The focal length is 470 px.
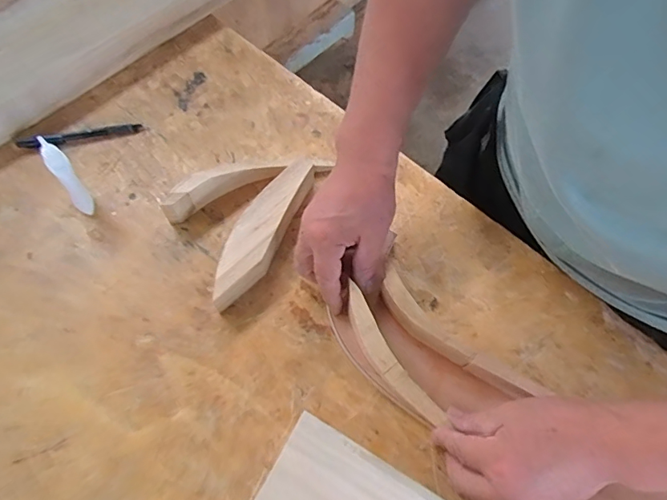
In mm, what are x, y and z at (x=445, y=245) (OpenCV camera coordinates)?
(126, -5, 528)

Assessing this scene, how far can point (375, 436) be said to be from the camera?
0.437 m

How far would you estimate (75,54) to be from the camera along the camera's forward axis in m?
0.569

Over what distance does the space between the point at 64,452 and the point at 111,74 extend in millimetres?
457

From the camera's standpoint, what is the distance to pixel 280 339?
0.479 meters

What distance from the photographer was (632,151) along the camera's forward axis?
0.231 m

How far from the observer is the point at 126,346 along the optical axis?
466mm

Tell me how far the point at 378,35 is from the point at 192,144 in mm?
285

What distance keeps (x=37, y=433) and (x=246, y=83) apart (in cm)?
45.9

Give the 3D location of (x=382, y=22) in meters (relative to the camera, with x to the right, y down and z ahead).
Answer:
(0.039, -0.181, 0.372)

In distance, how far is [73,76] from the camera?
1.890ft

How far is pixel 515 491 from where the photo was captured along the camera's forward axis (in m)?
0.342

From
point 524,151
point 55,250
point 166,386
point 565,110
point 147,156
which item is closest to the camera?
point 565,110

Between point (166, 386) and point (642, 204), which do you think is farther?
point (166, 386)

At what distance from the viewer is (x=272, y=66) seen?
2.081 ft

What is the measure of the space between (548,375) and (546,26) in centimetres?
35.5

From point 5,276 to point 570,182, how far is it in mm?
533

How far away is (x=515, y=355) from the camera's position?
47.9cm

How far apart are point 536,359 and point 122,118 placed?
21.72 inches

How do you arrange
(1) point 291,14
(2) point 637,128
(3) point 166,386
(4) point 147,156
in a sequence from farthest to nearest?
1. (1) point 291,14
2. (4) point 147,156
3. (3) point 166,386
4. (2) point 637,128

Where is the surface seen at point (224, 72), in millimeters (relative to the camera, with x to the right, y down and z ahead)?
(-145, -235, 621)

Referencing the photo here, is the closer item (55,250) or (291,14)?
(55,250)

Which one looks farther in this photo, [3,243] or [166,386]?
[3,243]
